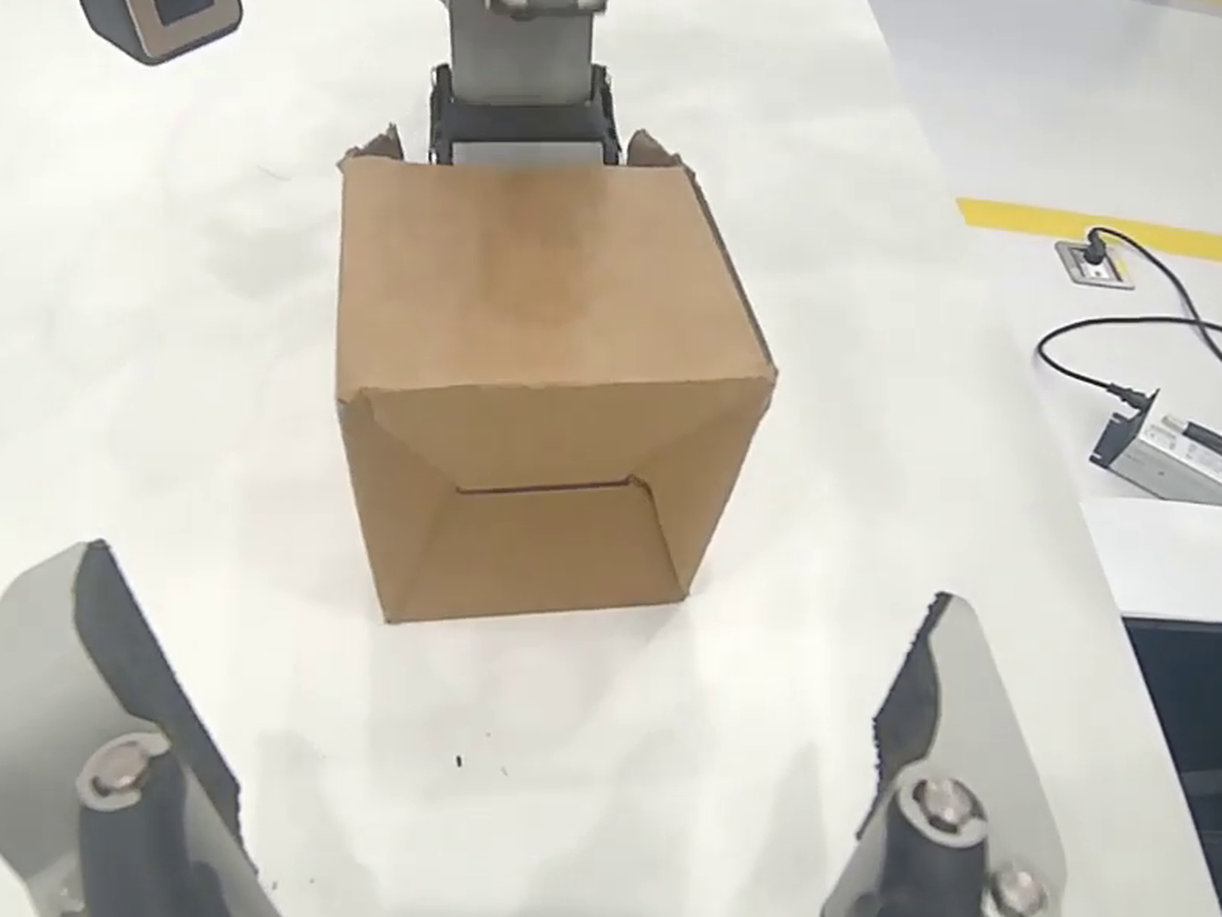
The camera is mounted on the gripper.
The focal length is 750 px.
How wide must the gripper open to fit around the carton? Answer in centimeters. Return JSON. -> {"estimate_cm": 8.0}
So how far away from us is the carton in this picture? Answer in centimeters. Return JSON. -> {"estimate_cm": 13.8}
